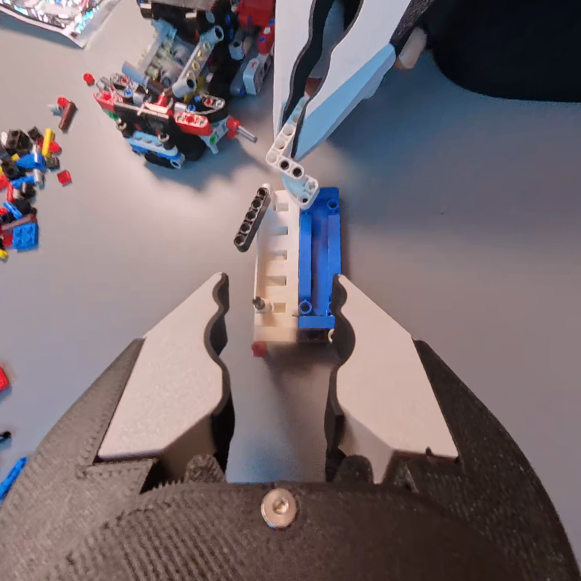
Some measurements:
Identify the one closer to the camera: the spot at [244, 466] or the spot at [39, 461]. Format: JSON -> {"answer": "spot at [39, 461]"}
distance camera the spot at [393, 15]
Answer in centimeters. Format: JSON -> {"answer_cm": 13.2}
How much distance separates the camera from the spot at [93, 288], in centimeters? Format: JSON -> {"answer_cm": 19.1}
